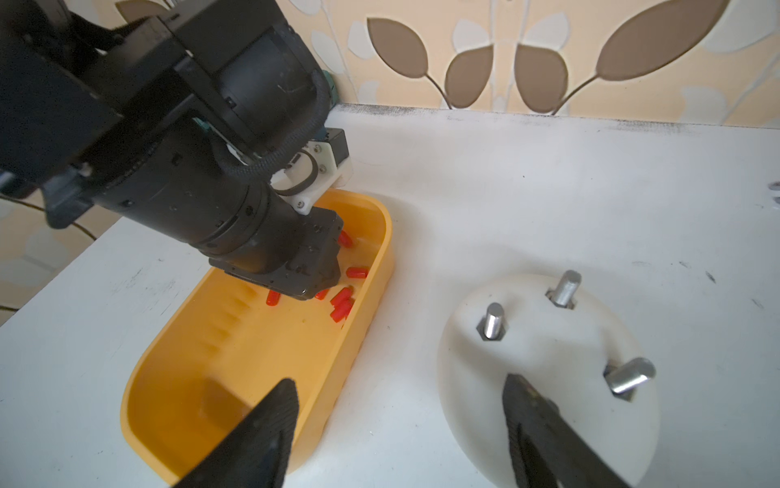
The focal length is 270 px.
The lateral correction needed for the yellow oblong plastic tray @ (228,344) is to the left.
In the pointing direction, the distance still to close between the jaws and the yellow oblong plastic tray @ (228,344) is 15.2 cm.
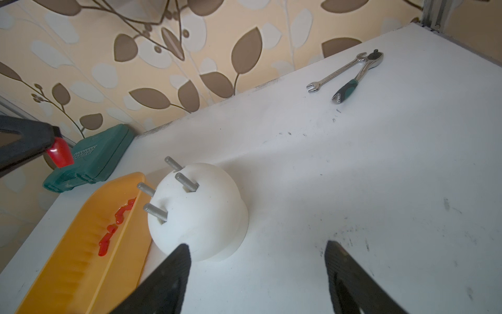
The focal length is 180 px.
The lateral correction needed for the yellow oblong plastic tray @ (82,282) is to the left.
In the pointing direction, the distance still to close between the jaws and the yellow oblong plastic tray @ (82,282) is 13.1 cm.
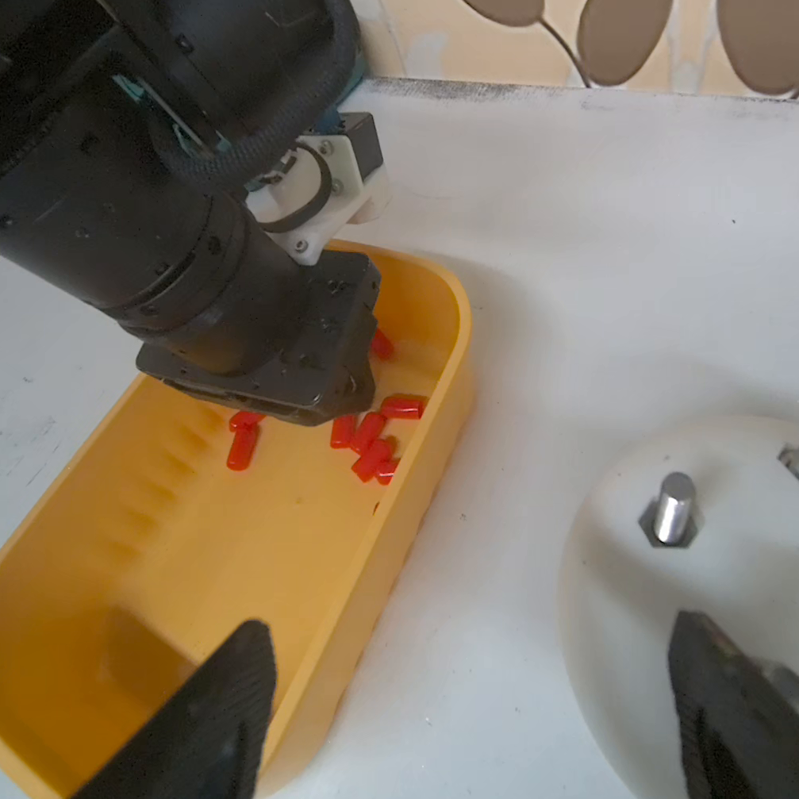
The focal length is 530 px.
The lateral correction needed for the yellow oblong plastic tray @ (163,547) is to the left.
In the pointing direction, the distance still to close between the jaws and the yellow oblong plastic tray @ (163,547) is 15.7 cm.
